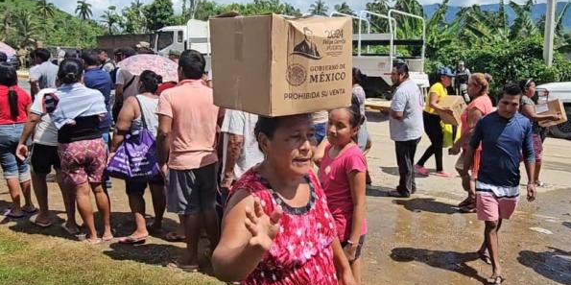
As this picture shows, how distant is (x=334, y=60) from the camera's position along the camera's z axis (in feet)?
6.23

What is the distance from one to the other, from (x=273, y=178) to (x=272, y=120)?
22 centimetres

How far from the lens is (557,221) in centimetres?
557

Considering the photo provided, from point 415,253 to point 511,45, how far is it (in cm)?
1417

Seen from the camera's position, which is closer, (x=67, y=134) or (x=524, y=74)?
(x=67, y=134)

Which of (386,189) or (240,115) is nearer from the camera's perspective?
(240,115)

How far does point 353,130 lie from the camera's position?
3029 millimetres

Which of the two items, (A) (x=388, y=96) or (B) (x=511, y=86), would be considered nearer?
(B) (x=511, y=86)

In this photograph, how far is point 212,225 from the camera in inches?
167

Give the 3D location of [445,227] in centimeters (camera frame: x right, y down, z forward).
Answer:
(183, 97, 538)

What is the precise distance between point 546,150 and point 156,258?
848cm

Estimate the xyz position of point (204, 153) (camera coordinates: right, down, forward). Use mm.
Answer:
(-660, 86, 4096)

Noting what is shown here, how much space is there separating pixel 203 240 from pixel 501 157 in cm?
301

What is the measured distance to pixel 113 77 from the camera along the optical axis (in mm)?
9139

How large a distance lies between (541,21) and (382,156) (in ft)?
76.4

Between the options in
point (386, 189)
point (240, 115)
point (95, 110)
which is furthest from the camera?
point (386, 189)

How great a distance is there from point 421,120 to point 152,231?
370 centimetres

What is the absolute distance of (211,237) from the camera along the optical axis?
431 centimetres

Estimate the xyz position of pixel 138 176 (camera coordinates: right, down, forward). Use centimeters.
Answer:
(-136, 31, 467)

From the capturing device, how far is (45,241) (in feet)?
16.3

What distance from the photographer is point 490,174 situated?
403cm

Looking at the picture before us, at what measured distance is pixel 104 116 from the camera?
4.79 m

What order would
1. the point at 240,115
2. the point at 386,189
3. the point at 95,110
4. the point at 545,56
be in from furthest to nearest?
the point at 545,56 → the point at 386,189 → the point at 95,110 → the point at 240,115
